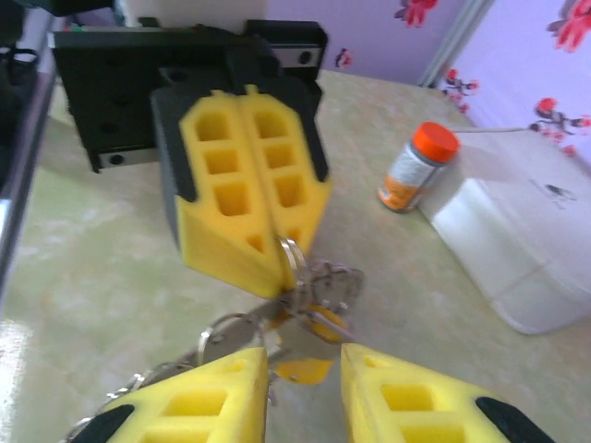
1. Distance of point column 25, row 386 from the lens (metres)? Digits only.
0.235
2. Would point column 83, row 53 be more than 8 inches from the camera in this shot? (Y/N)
N
